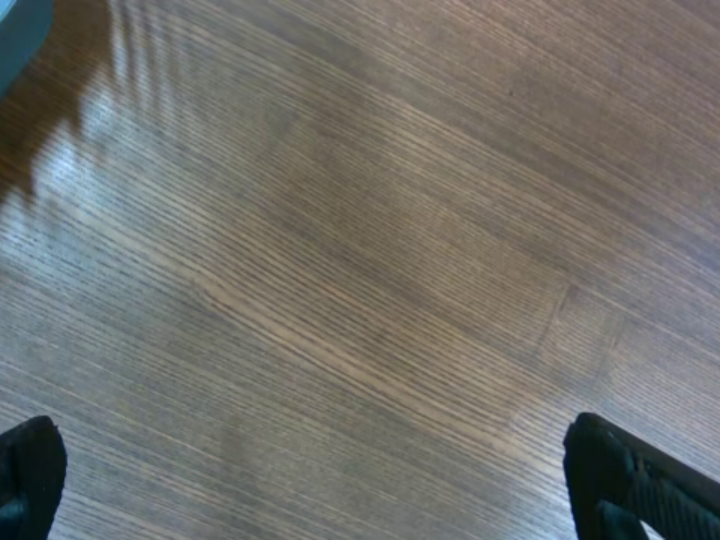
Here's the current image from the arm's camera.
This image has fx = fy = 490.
Q: How far does the spot at pixel (218, 246) lie from the point of view of this shot in cm?
A: 21.7 cm from the camera.
Q: How far does the spot at pixel (119, 27) lie from the point of view of this shot in cm?
A: 21.8 cm from the camera.
Q: How far does the spot at pixel (101, 186) lie from the point of view of this shot in cm?
A: 20.8 cm from the camera.
Q: How far does the spot at pixel (210, 473) lie from the point of view of this shot in cm?
A: 20.5 cm from the camera.
Q: How far does the spot at pixel (327, 267) lie from the point of view of this shot in cm?
A: 22.9 cm from the camera.
Q: How far does the spot at pixel (135, 344) lie from the point of view of this shot in cm?
A: 20.3 cm from the camera.
Q: Please report the distance between the lens and the spot at pixel (284, 201). Give it in cm.
A: Depth: 22.8 cm.
Q: What is the true 3D distance from the spot at pixel (119, 27) to the spot at pixel (218, 246) in cm?
A: ~11.4 cm
